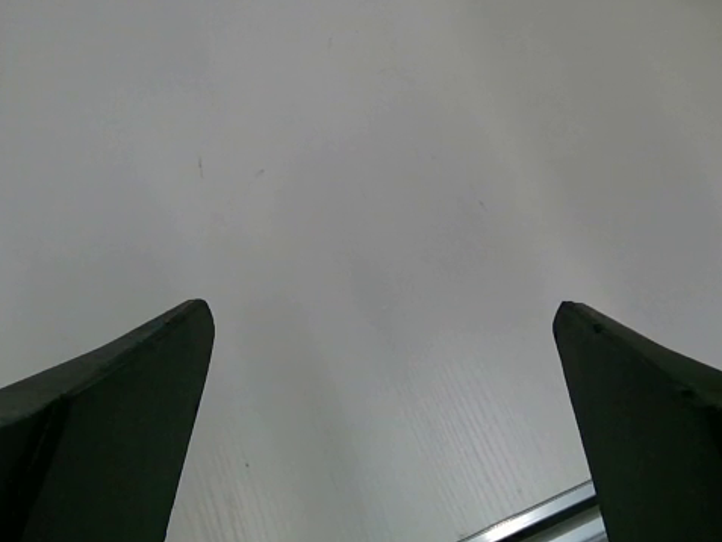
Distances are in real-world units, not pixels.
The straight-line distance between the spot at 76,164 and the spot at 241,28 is 6.8in.
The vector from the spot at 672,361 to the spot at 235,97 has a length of 17.1in.
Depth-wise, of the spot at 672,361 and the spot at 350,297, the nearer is the spot at 672,361.
